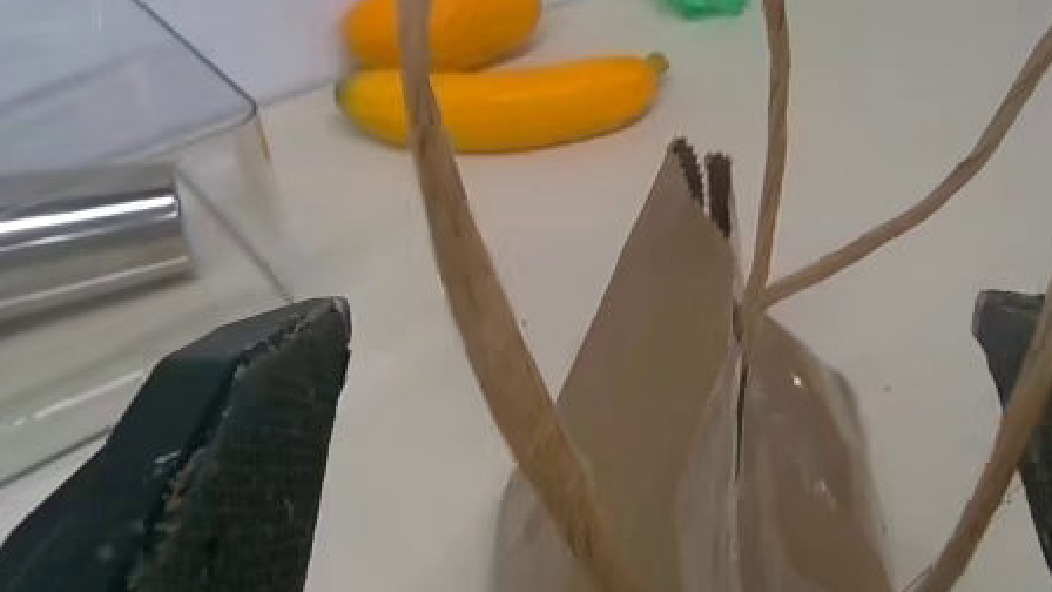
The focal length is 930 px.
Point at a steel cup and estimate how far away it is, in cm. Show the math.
Position in the image: (43, 250)
Edge pixels: (25, 173), (49, 309)
Apparent size = sqrt((49 - 25)^2 + (309 - 173)^2) = 138 px
Actual size: about 5.3 cm
Distance from the camera = focal length * actual size / apparent size = 930 * 5.3 / 138 = 35.7 cm
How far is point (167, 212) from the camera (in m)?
0.361
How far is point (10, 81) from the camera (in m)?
0.418
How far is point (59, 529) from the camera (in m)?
0.060
